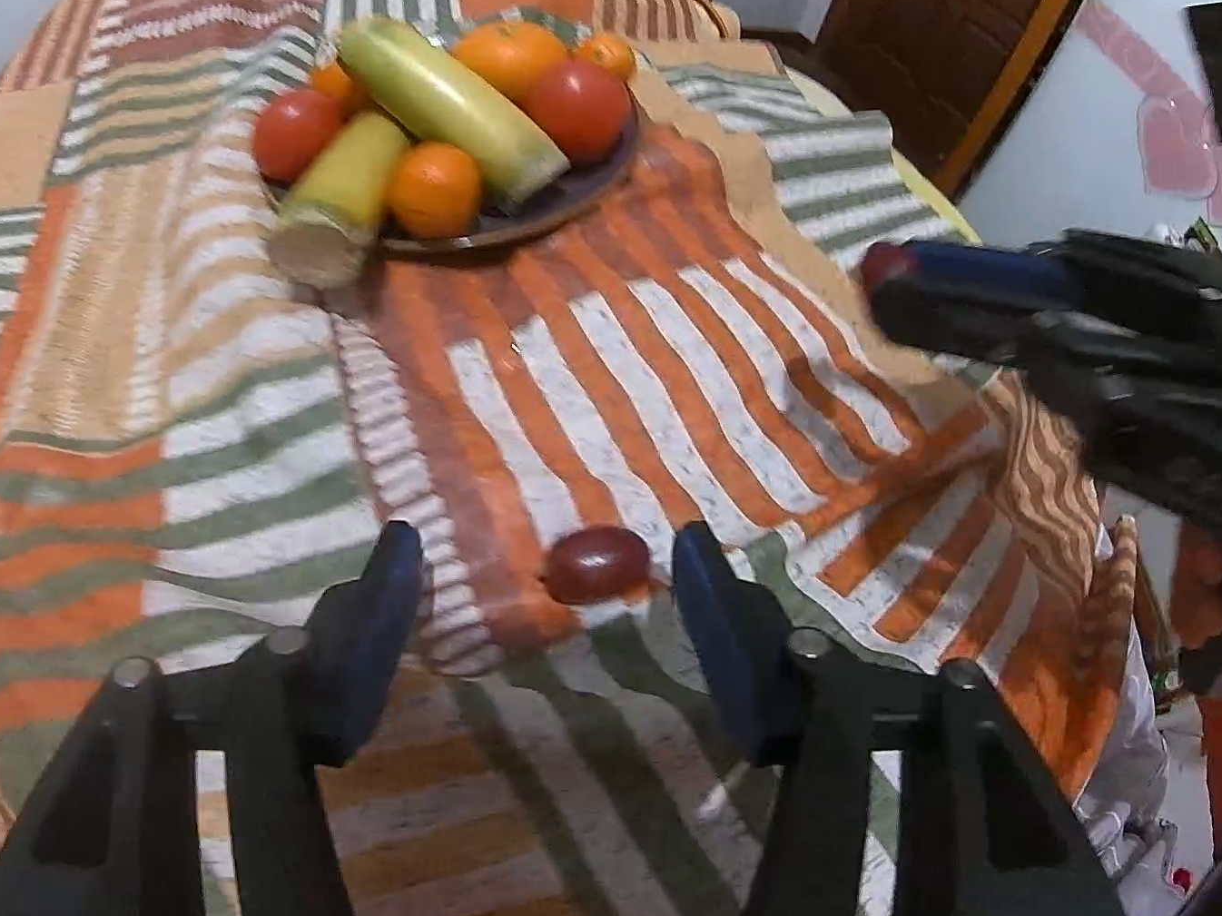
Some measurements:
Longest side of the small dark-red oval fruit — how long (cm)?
3

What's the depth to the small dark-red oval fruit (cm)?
14

